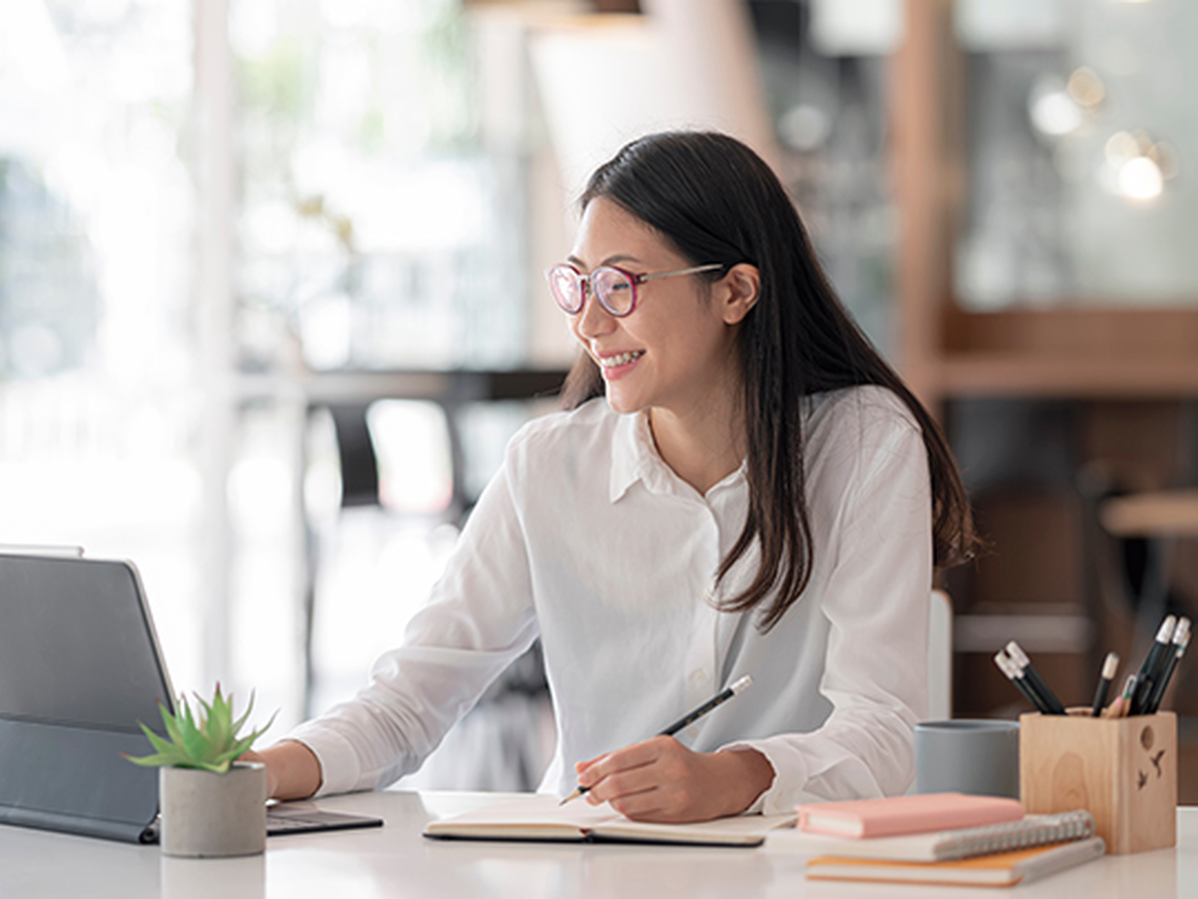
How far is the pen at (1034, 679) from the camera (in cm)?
282.3
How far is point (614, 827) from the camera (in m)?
2.833
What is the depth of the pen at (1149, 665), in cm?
282.5
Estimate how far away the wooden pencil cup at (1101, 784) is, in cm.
281.4
